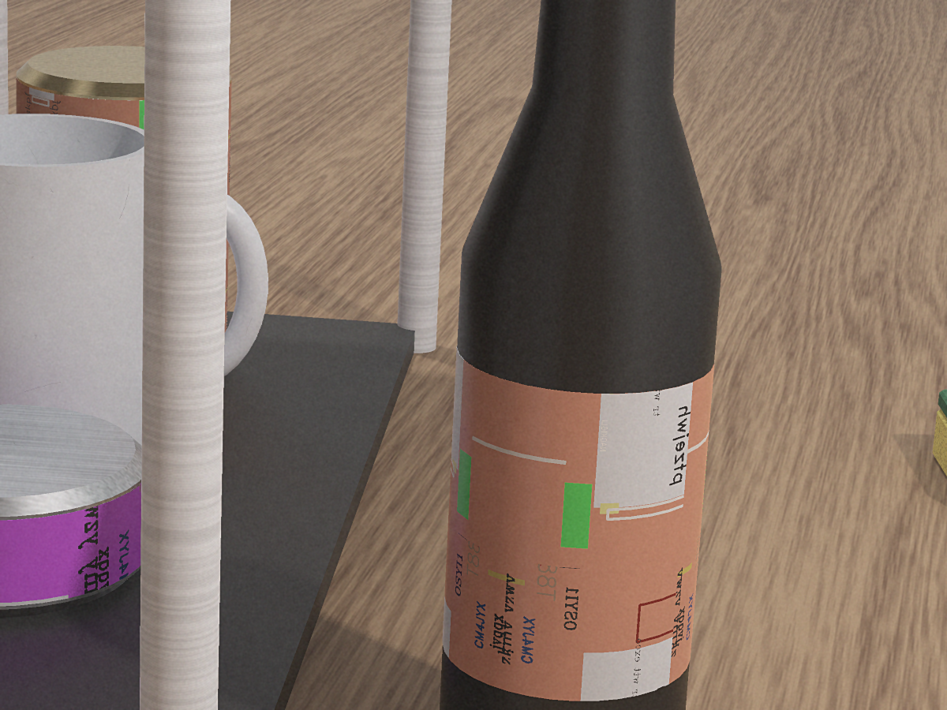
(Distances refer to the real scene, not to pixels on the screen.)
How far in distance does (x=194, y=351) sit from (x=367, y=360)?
0.448 metres

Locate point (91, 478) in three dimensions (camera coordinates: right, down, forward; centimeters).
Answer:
(-10.5, 3.4, 67.7)

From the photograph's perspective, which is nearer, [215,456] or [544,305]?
[215,456]

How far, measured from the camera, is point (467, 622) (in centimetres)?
57.4

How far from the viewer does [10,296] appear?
75.4cm

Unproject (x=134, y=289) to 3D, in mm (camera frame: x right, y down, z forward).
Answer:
(-107, -21, 775)

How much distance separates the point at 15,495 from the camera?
0.661 metres

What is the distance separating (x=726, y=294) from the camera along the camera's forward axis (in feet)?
3.422

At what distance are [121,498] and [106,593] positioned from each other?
0.029 meters

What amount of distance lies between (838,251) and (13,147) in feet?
1.461

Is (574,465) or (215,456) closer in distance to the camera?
(215,456)

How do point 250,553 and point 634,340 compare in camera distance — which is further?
point 250,553

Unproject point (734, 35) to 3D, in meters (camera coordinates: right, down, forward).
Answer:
(0.175, -0.214, 1.644)

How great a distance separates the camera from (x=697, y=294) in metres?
0.548

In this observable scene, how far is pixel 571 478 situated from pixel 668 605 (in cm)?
4.3

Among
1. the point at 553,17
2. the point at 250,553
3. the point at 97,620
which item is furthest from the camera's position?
the point at 250,553

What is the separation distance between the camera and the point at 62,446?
2.294 ft

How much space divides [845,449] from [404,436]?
15.5 centimetres

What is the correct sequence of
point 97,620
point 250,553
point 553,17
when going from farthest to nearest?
point 250,553 → point 97,620 → point 553,17

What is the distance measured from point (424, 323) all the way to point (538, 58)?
1.310ft

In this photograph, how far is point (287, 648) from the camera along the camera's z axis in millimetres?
660

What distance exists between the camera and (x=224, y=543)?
0.729 m

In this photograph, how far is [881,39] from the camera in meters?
1.660
